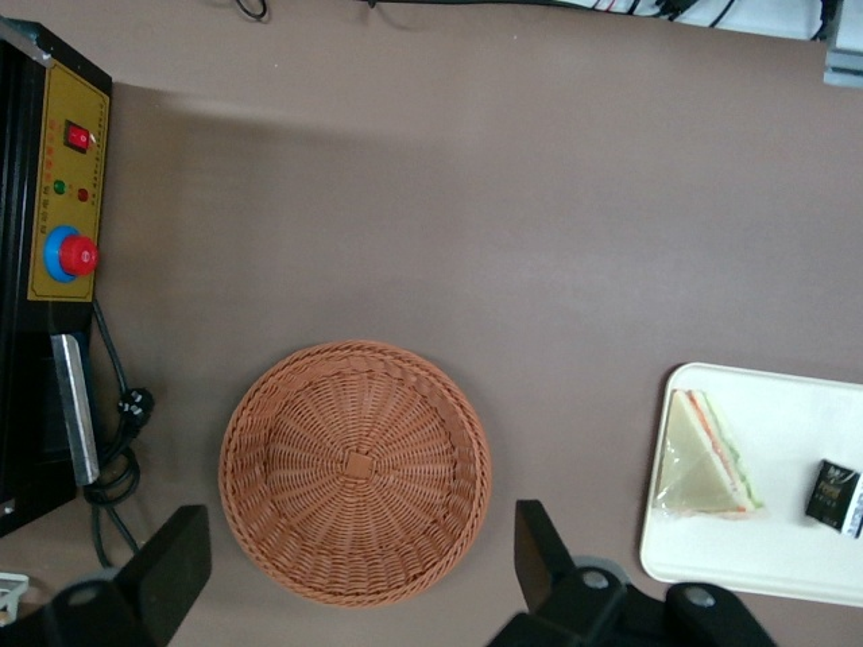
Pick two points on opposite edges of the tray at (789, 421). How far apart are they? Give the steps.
Actual span ≈ 26.5 cm
Opposite edges: (749, 590), (777, 374)
Apparent span = sqrt((777 - 749)^2 + (590 - 374)^2) = 218 px
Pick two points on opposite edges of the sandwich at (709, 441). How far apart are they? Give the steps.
Actual span ≈ 13.2 cm
Opposite edges: (708, 512), (711, 403)
Apparent span = sqrt((711 - 708)^2 + (512 - 403)^2) = 109 px
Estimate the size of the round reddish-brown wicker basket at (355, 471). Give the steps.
Actual span ≈ 29.2 cm
Opposite edges: (220, 473), (490, 473)
Apparent span = 490 - 220 = 270 px
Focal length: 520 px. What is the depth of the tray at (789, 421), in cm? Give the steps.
Depth = focal length * actual span / apparent span = 520 * 26.5 / 218 = 63.2 cm
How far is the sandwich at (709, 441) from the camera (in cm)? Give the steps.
Depth = focal length * actual span / apparent span = 520 * 13.2 / 109 = 63.0 cm
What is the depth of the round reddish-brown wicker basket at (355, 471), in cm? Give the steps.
Depth = focal length * actual span / apparent span = 520 * 29.2 / 270 = 56.2 cm
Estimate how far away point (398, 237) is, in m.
0.61
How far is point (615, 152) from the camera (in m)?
0.61
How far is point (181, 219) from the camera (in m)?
0.61
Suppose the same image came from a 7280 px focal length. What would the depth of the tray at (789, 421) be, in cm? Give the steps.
Depth = focal length * actual span / apparent span = 7280 * 26.5 / 218 = 885.0 cm
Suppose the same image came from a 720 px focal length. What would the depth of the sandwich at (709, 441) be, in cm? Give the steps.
Depth = focal length * actual span / apparent span = 720 * 13.2 / 109 = 87.2 cm
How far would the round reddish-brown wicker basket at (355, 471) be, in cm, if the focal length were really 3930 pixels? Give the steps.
Depth = focal length * actual span / apparent span = 3930 * 29.2 / 270 = 425.0 cm
